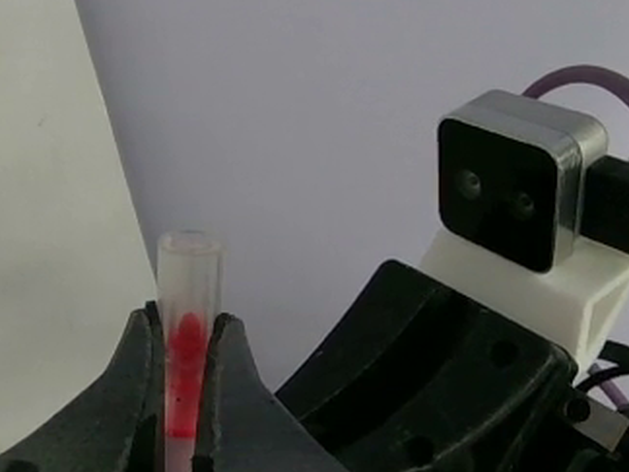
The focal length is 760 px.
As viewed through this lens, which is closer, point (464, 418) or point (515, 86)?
point (464, 418)

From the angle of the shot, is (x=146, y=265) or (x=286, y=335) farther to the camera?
(x=286, y=335)

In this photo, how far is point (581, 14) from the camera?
28.26 inches

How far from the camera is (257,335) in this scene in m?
0.84

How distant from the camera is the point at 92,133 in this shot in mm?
714

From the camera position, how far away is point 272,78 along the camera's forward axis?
0.78 metres

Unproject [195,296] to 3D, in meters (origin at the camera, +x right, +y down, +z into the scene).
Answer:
(-0.022, 0.011, 0.137)

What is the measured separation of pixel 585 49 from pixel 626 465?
0.55 metres

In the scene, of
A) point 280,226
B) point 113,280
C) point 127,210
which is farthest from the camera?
point 280,226

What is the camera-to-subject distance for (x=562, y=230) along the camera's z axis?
214 mm

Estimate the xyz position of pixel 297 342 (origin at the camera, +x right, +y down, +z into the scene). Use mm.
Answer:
(-19, 117, 837)

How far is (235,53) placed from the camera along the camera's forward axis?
77.9 cm

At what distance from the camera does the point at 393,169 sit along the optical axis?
77.7 cm

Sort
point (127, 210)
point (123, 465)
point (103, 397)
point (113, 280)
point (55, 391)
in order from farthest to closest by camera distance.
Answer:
point (127, 210) → point (113, 280) → point (55, 391) → point (103, 397) → point (123, 465)

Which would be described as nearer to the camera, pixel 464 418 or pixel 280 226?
pixel 464 418

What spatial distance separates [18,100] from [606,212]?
0.52 metres

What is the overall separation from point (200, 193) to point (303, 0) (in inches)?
8.91

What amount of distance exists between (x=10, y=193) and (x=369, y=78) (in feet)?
1.21

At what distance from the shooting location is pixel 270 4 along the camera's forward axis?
0.76 metres

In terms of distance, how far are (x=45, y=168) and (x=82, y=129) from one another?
8.8 centimetres

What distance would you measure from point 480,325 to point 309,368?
0.150ft

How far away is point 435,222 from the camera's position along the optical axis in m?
0.78

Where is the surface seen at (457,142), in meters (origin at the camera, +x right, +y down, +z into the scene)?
(0.041, -0.027, 0.225)
